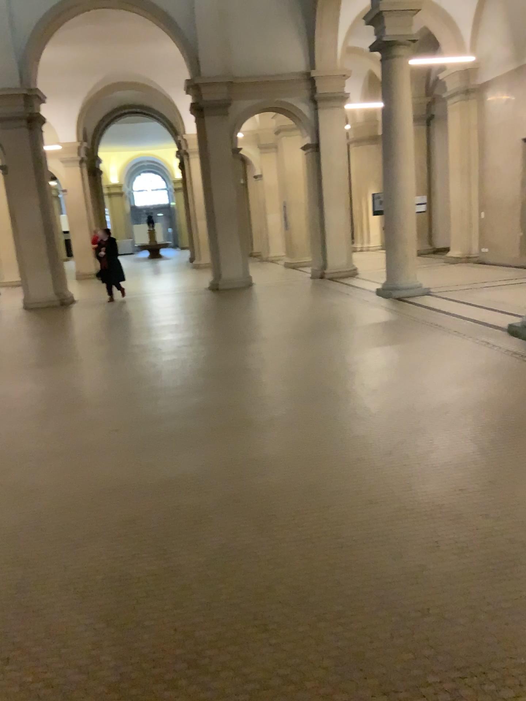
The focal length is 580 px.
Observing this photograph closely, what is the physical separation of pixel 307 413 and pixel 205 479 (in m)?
1.27

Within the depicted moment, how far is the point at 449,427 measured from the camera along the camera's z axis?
13.6ft

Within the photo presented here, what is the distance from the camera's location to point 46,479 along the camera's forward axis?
3812 millimetres

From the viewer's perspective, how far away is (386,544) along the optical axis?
274cm

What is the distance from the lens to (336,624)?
2238 millimetres

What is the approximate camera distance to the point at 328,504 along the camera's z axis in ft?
10.5

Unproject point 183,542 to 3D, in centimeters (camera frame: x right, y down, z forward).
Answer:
(-39, 99, 291)

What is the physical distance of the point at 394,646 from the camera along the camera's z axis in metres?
2.10

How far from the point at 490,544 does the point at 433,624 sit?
0.65 m

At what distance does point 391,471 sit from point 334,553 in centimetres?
96

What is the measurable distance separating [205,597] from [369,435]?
1.97m

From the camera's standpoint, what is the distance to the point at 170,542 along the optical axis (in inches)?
115

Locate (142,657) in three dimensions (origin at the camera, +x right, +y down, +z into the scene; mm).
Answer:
(-440, 1160, 2154)

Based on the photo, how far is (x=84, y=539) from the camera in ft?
9.92

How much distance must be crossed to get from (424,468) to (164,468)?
1.65 metres

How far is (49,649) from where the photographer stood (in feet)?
7.36

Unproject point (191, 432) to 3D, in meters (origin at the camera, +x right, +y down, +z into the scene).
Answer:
(-0.53, 0.68, 4.41)
